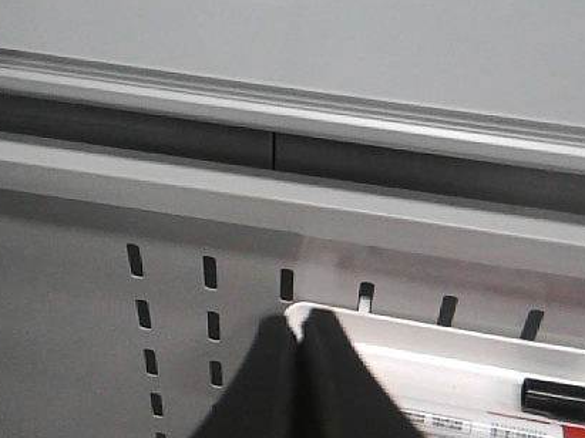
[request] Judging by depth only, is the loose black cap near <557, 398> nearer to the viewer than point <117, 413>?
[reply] Yes
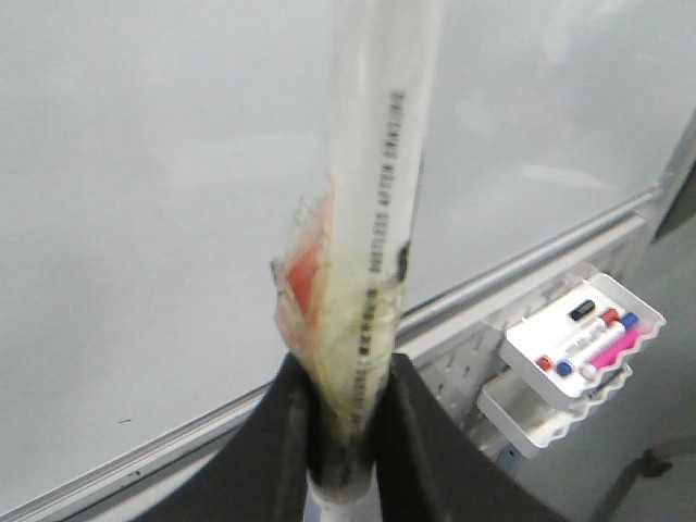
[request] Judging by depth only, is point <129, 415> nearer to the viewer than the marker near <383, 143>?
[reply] No
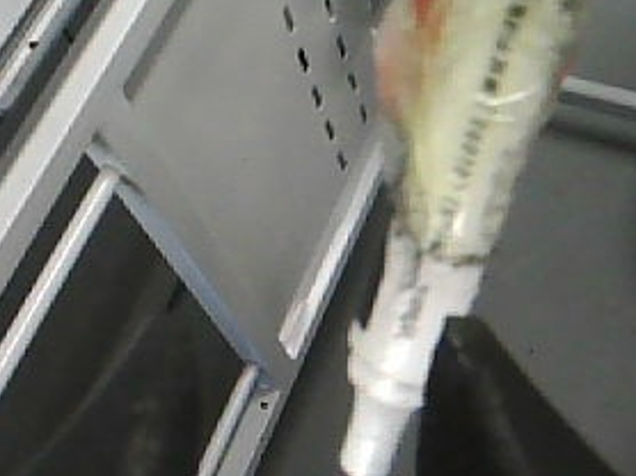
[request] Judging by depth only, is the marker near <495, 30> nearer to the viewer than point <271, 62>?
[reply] Yes
